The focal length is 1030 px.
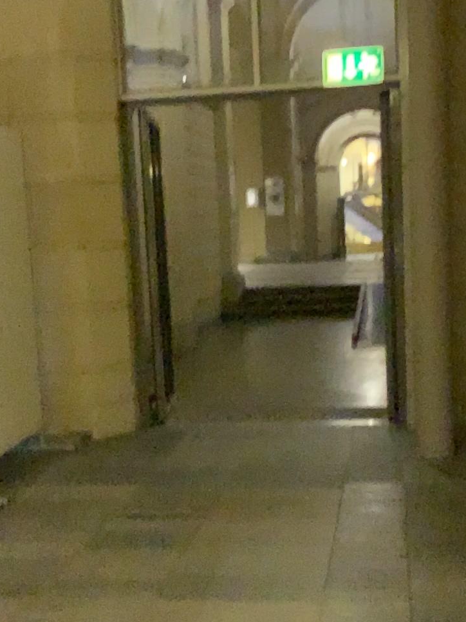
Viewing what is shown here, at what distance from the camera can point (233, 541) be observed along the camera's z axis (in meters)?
4.26

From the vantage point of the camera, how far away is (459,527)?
4419mm

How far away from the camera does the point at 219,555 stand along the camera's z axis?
161 inches

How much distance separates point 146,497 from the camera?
494 cm
